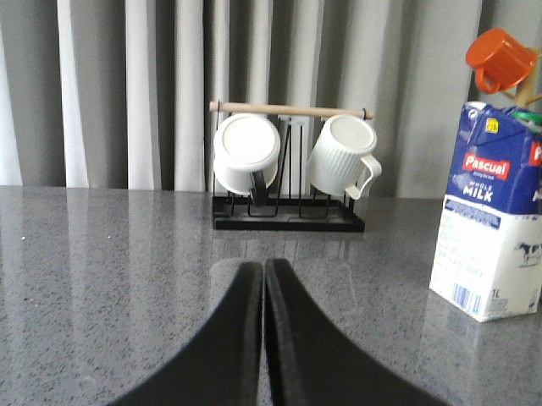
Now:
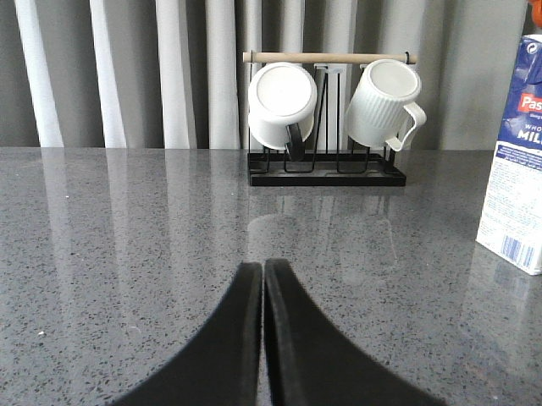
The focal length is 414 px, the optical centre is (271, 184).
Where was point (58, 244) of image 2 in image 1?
[11, 289]
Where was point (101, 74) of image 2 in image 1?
[66, 115]
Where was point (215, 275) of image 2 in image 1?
[175, 322]
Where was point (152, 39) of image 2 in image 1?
[121, 83]
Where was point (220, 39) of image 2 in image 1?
[189, 86]
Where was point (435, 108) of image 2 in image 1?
[392, 159]
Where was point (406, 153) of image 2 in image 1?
[364, 200]
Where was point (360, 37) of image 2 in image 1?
[322, 91]
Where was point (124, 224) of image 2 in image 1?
[81, 268]
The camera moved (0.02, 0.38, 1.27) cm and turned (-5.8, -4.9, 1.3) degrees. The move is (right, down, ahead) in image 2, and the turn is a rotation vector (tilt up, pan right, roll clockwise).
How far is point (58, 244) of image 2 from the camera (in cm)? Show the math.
Match in image 1: (11, 289)
Lens distortion: small
Without the rotation = (11, 289) rotated by (5.8, 4.9, -1.3) degrees = (64, 247)
Disparity in x = 64 - 58 = 6 px, too small to triangulate
Depth by eye ≈ 40.6 cm
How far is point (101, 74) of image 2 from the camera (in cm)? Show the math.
Match in image 1: (66, 115)
Lens distortion: small
Without the rotation = (66, 115) rotated by (5.8, 4.9, -1.3) degrees = (103, 79)
Disparity in y = 79 - 74 = 5 px, too small to triangulate
Depth by eye ≈ 70.8 cm
